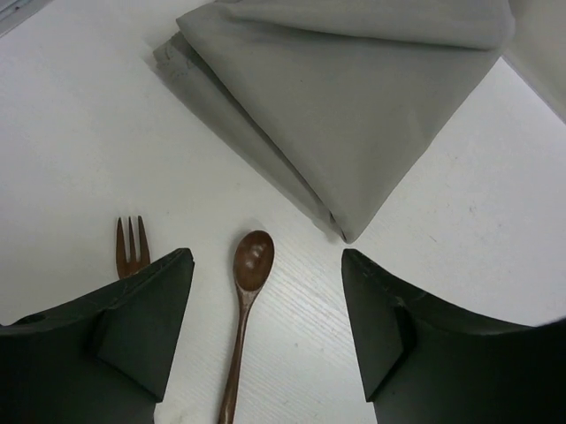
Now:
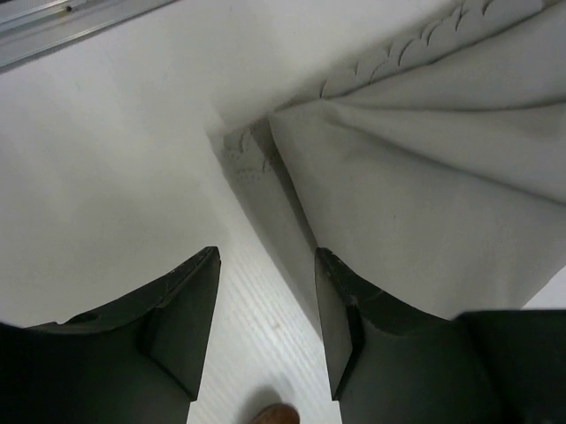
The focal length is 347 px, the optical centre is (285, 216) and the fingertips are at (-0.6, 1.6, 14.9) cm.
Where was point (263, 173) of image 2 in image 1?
[189, 69]
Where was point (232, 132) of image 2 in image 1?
[157, 49]
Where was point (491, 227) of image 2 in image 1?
[392, 79]
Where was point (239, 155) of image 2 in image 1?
[168, 62]
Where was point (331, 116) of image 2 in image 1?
[225, 14]
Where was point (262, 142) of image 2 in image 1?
[181, 48]
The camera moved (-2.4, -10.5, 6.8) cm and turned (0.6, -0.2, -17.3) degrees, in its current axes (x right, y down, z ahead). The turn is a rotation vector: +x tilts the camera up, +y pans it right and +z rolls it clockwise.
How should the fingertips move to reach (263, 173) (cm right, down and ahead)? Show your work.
In image 1: (189, 69)
Lens distortion: small
With the camera's turn undone = (189, 69) rotated by (-0.6, 0.2, 17.3) degrees = (238, 52)
Shift in y = 52 − 173 = -121 px
Pixels from centre = 52 − 216 = -164 px
Depth = (focal length × move down − pixels from centre × move ahead) / shift = (347 × (-10.5) − (-164) × 6.8) / (-121) = (-3643.5 − (-1115.2)) / (-121) = -2528.3 / (-121) = 20.9 cm
Right of the camera = (x − centre x) × depth / focal length = (263 − 285) × 20.9 / 347 = -1.3 cm
Down from the camera = (y − centre y) × depth / focal length = (173 − 216) × 20.9 / 347 = -2.6 cm
From the fingertips = (right, down, depth) − fingertips = (-1.3, -2.6, 20.9) − (-0.6, 1.6, 14.9) = (-0.7, -4.2, 6.0) cm
Between the fingers? no
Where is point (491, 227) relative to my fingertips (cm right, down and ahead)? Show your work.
In image 1: (392, 79)
Lens distortion: small
With the camera's turn undone = (392, 79) rotated by (-0.6, 0.2, 17.3) degrees = (428, 121)
Shift in y = 121 − 227 = -106 px
Pixels from centre = 121 − 216 = -95 px
Depth = (focal length × move down − pixels from centre × move ahead) / shift = (347 × (-10.5) − (-95) × 6.8) / (-106) = (-3643.5 − (-646)) / (-106) = -2997.5 / (-106) = 28.3 cm
Right of the camera ≈ 17.0 cm
Down from the camera ≈ 0.9 cm
From the fingertips = (right, down, depth) − fingertips = (17.0, 0.9, 28.3) − (-0.6, 1.6, 14.9) = (17.6, -0.7, 13.4) cm
Between the fingers? no
